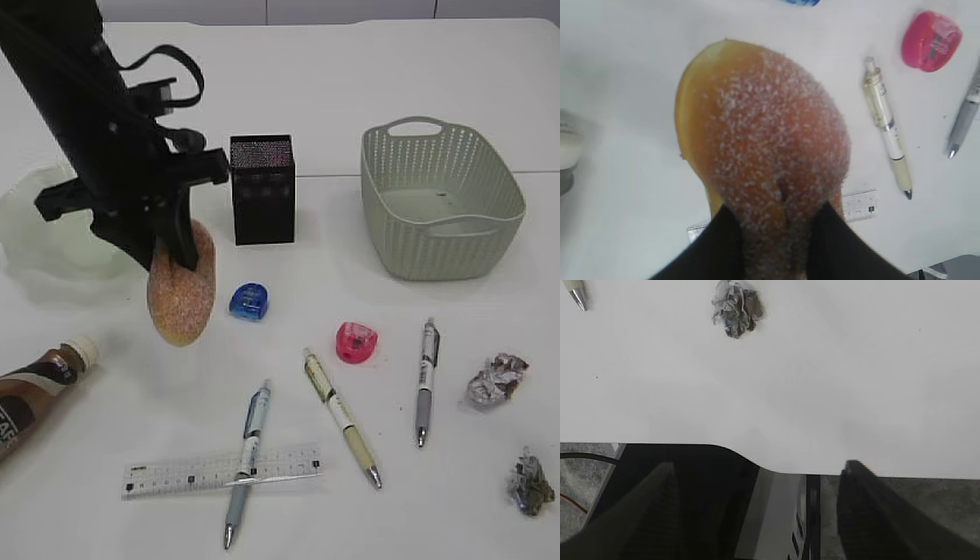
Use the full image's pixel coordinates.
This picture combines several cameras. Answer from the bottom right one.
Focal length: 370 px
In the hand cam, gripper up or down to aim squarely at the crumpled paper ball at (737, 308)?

Up, in the image.

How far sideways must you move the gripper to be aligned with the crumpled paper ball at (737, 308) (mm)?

I'd say 10 mm to the left.

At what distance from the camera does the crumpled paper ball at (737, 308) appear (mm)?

About 246 mm.

